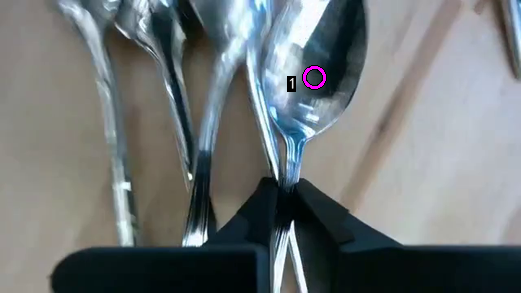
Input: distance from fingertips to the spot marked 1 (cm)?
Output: 4.7 centimetres from the fingertips.
